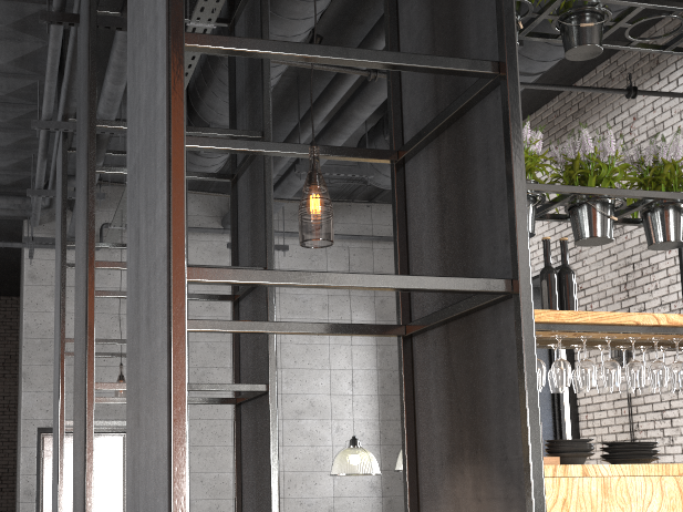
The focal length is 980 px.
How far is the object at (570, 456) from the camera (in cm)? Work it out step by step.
Endpoints: (548, 454), (593, 454)
Actual size ≈ 24.2 cm
Apparent size = 593 - 548 = 45 px
Distance = focal length · actual size / apparent size = 980 · 24.2 / 45 = 527.0 cm
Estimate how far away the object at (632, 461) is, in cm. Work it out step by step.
Endpoints: (601, 460), (657, 458)
Actual size ≈ 30.6 cm
Apparent size = √((657 - 601)² + (460 - 458)²) = 56 px
Distance = focal length · actual size / apparent size = 980 · 30.6 / 56 = 535.5 cm
